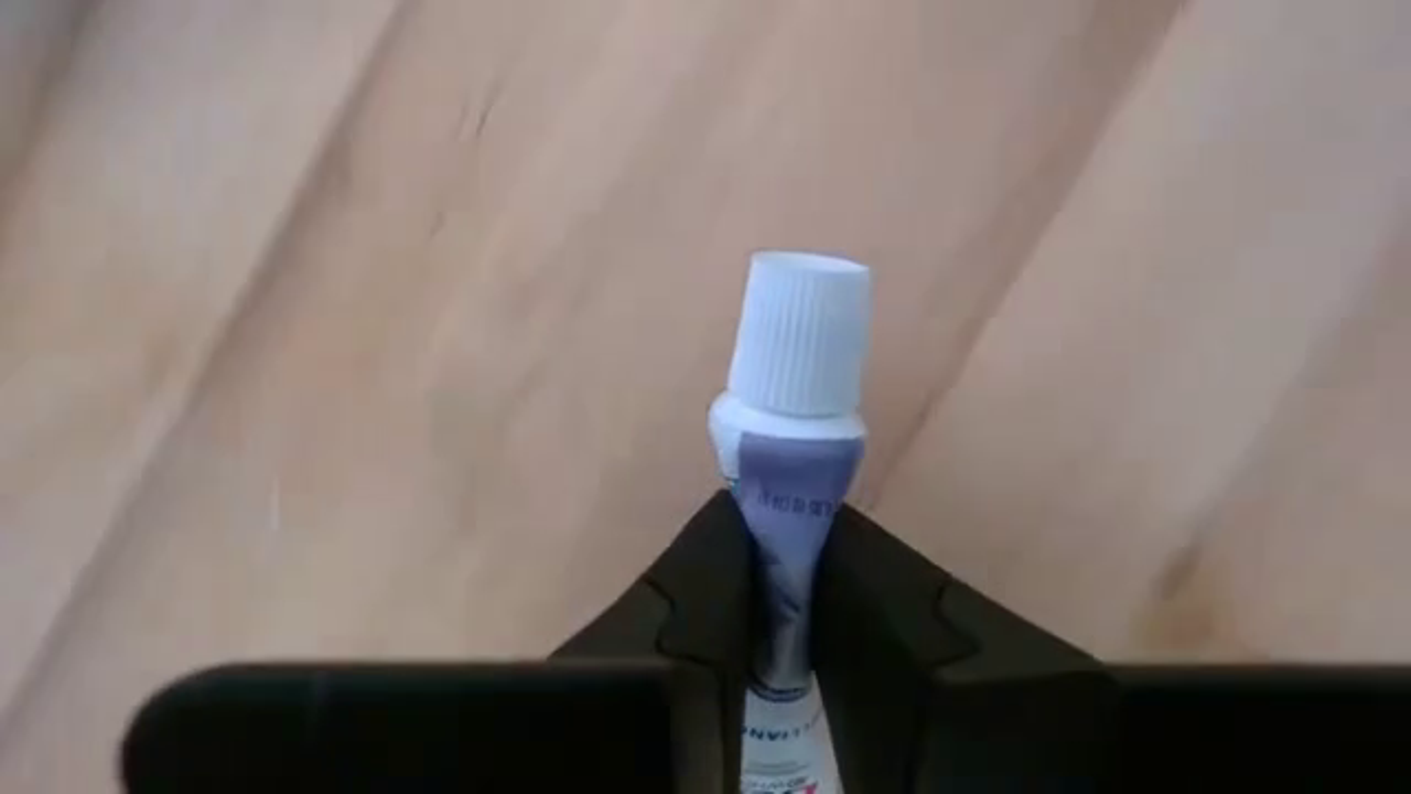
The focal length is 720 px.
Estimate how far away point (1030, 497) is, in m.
0.121
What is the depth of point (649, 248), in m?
0.133
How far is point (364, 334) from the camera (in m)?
0.143
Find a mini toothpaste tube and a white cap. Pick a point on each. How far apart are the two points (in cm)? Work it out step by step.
Mini toothpaste tube: pixel (785, 490), depth ~ 8.6 cm
White cap: pixel (799, 331), depth ~ 8.5 cm
Offset in the image plane ~ 1.9 cm
Depth offset = 8.6 - 8.5 = 0.1 cm
Total distance = sqrt(offset in the image plane**2 + depth offset**2) = sqrt(1.9**2 + 0.1**2) = 1.9 cm
